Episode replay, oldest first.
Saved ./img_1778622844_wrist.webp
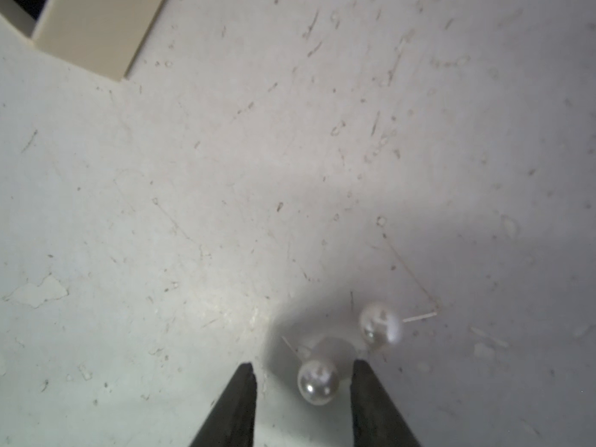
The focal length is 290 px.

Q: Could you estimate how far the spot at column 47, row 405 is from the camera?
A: 13.8 cm.
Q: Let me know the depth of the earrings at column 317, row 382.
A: 10.0 cm.
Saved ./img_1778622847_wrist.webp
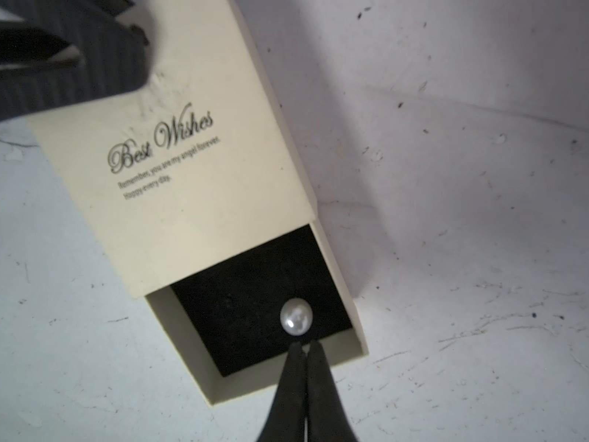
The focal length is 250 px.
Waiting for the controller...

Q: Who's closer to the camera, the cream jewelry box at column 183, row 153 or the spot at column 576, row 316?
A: The cream jewelry box at column 183, row 153.
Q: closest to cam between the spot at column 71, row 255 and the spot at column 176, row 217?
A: The spot at column 176, row 217.
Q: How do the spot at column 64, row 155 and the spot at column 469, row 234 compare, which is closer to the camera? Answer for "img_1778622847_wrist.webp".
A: The spot at column 64, row 155.
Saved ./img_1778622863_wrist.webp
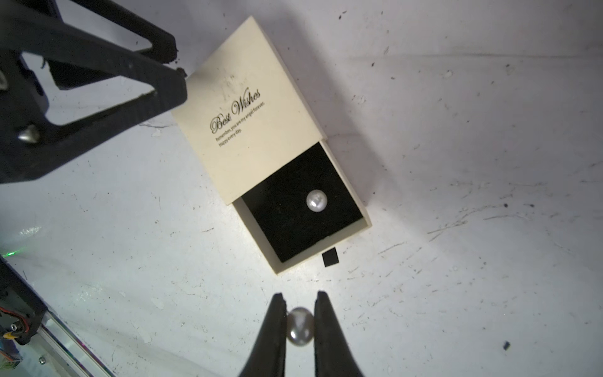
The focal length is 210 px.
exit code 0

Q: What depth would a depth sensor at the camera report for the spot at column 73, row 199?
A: 22.7 cm.
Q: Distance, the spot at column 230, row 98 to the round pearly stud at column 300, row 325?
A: 12.3 cm.
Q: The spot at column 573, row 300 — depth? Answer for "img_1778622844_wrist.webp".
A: 8.4 cm.
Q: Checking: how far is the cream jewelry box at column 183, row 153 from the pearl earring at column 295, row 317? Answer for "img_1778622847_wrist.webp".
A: 7.7 cm.
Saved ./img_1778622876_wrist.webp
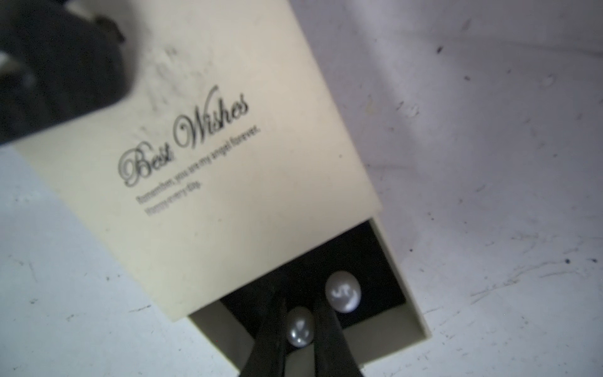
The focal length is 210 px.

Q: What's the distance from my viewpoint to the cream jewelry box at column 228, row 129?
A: 5.8 cm.
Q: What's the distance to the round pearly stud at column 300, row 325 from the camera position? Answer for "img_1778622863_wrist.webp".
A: 8.6 cm.
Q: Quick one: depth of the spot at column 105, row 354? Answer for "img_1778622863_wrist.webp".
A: 25.1 cm.
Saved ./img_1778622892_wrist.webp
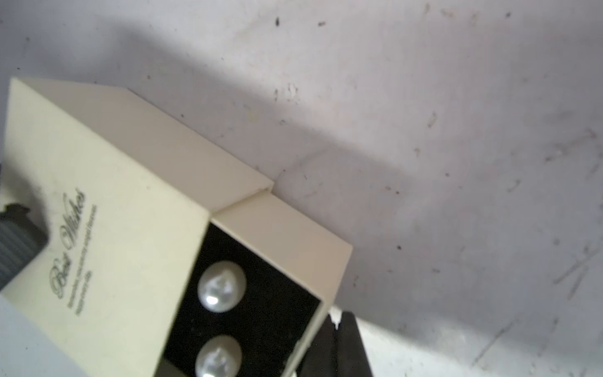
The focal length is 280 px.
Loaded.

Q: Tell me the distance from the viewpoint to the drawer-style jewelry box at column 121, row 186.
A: 9.0 cm.
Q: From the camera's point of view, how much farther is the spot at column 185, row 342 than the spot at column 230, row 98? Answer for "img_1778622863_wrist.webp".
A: 8.7 cm.
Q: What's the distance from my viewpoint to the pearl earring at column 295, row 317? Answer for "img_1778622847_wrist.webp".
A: 11.1 cm.
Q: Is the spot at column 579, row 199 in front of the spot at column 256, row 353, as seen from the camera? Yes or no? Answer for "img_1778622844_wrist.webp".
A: Yes.
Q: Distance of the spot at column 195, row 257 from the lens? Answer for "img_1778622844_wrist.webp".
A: 11.3 cm.
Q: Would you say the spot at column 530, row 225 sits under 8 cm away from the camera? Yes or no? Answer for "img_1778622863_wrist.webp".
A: No.
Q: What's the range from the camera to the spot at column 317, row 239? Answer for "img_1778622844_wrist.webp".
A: 10.0 cm.
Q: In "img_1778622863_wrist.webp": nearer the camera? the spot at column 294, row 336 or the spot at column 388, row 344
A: The spot at column 294, row 336.
